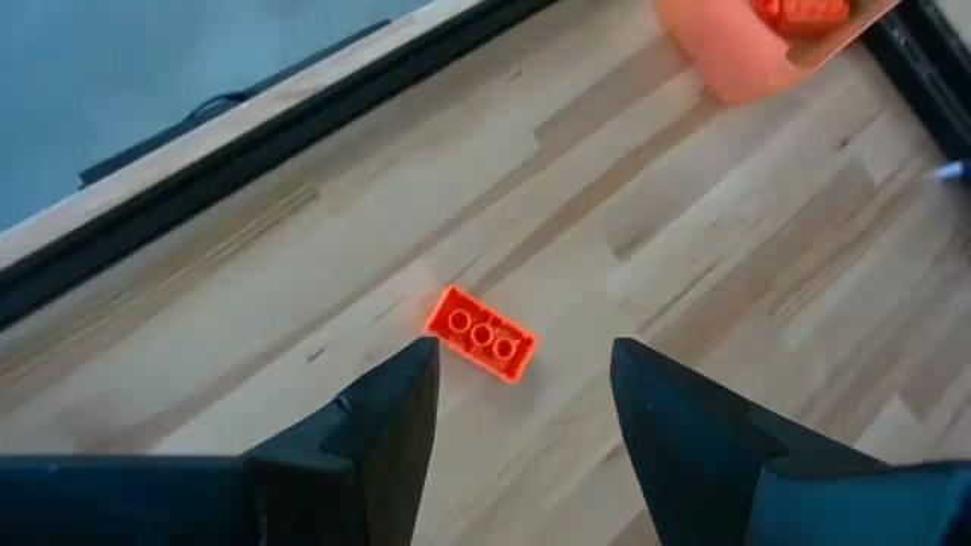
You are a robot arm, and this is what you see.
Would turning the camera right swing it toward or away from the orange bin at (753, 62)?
toward
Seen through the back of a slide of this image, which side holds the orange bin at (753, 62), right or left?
left
